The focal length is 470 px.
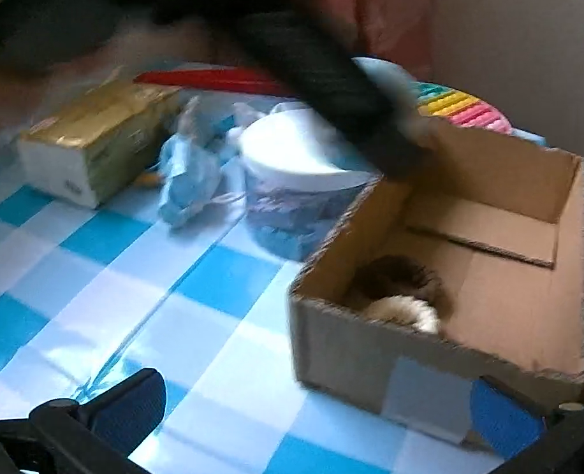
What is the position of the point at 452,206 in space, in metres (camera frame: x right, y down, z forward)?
(0.129, -0.025, 0.368)

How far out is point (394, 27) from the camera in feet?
3.073

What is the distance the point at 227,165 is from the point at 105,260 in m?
0.154

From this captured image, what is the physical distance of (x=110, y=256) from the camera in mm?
326

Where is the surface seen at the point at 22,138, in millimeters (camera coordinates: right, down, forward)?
(-235, -88, 361)

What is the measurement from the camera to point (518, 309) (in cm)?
28.1

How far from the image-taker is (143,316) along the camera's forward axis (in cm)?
28.1

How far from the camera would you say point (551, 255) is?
0.320 meters

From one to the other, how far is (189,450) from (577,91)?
1212 millimetres

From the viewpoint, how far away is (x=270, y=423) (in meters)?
0.224

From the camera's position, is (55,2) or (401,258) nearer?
(55,2)

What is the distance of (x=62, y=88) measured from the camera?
0.382 ft

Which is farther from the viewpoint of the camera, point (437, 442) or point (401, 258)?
point (401, 258)

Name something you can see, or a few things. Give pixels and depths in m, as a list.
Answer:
- crumpled blue cloth (189, 173): 0.336 m
- blue checked tablecloth (94, 288): 0.299 m
- tissue pack (101, 147): 0.354 m
- white lidded tub (298, 185): 0.288 m

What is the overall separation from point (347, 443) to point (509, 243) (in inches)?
8.13

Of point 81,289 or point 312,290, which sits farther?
point 81,289

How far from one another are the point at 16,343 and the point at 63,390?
0.055 metres

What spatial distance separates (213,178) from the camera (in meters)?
0.374
